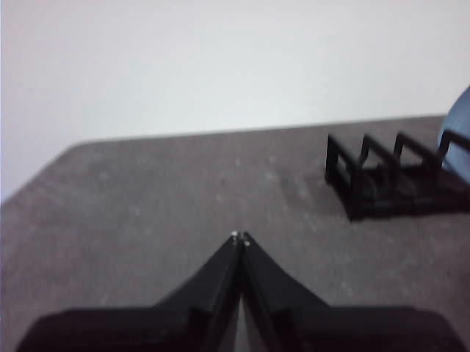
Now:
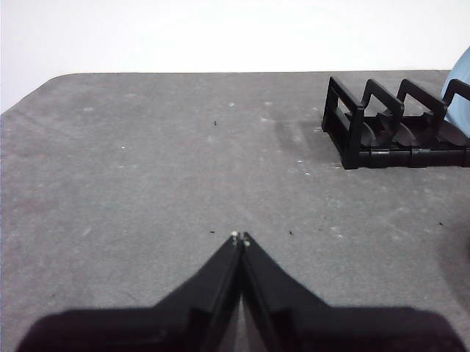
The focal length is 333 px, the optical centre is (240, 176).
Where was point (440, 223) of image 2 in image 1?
[448, 273]
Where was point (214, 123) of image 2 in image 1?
[222, 182]
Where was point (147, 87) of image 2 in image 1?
[159, 150]
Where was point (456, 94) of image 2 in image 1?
[451, 142]
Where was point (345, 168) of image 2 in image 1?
[350, 221]
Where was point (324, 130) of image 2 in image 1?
[327, 183]
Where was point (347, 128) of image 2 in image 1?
[348, 182]
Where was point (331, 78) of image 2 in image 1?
[329, 135]
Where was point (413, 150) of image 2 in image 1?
[415, 200]
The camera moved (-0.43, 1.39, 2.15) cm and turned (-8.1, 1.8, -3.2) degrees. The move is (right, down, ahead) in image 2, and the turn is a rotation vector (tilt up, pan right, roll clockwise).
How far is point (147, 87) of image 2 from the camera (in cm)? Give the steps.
In image 1: (159, 150)
Lens distortion: small
Corrected for the turn = (159, 150) rotated by (8.1, -1.8, 3.2) degrees = (149, 96)
Disparity in y = 96 − 87 = 9 px, too small to triangulate
Estimated depth ≈ 66.4 cm
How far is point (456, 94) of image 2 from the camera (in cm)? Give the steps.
In image 1: (451, 142)
Lens distortion: small
Corrected for the turn = (451, 142) rotated by (8.1, -1.8, 3.2) degrees = (444, 106)
Disparity in x = 444 − 456 = -12 px
Pixels from centre = 444 − 240 = 204 px
Depth = (focal length × move right − pixels from centre × move ahead) / disparity = (333 × (-0.43) − 204 × 2.15) / (-12) = (-143.19 − 438.6) / (-12) = -581.79 / (-12) = 48.5 cm
